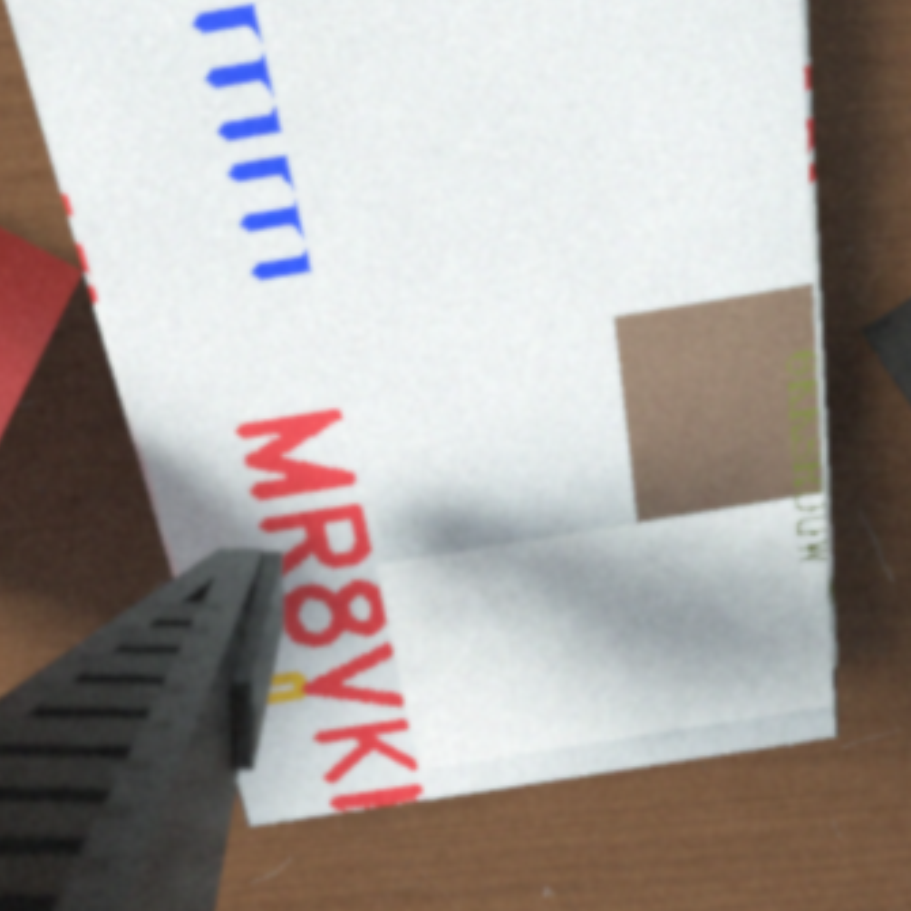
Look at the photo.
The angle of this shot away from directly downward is 28°.
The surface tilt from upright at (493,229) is 90°.
